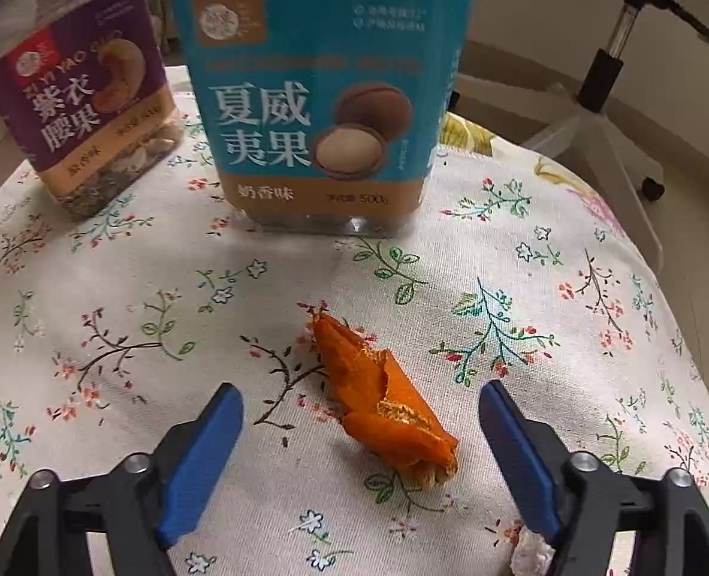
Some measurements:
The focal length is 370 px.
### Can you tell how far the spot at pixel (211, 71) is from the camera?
approx. 9.7 centimeters

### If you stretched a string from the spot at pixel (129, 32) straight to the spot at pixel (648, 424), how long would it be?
approx. 31.9 centimeters

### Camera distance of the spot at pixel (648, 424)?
approx. 12.9 centimeters

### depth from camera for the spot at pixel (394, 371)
approx. 12.3 centimeters

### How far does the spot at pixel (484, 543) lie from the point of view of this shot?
approx. 10.7 centimeters

